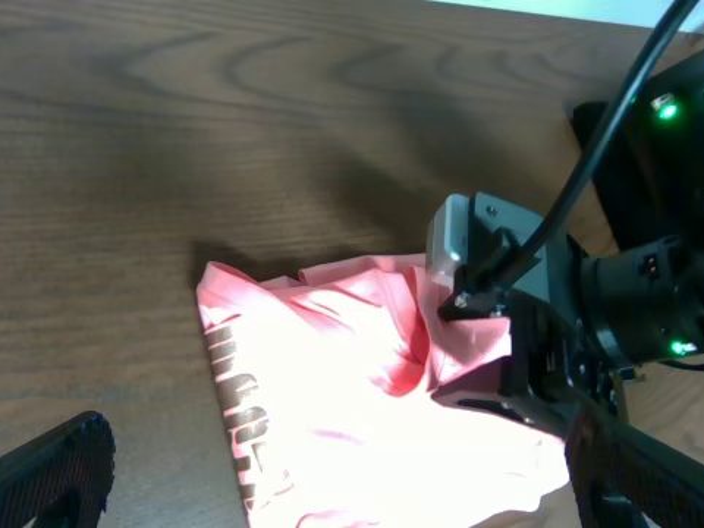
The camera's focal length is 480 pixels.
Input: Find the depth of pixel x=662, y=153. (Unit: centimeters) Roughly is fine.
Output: 20
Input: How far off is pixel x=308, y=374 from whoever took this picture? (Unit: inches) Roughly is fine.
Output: 12
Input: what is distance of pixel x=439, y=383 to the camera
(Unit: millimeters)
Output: 321
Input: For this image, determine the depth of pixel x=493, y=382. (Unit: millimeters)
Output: 245
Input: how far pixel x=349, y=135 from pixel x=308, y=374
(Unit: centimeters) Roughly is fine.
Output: 23
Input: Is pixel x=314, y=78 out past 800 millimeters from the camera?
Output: No
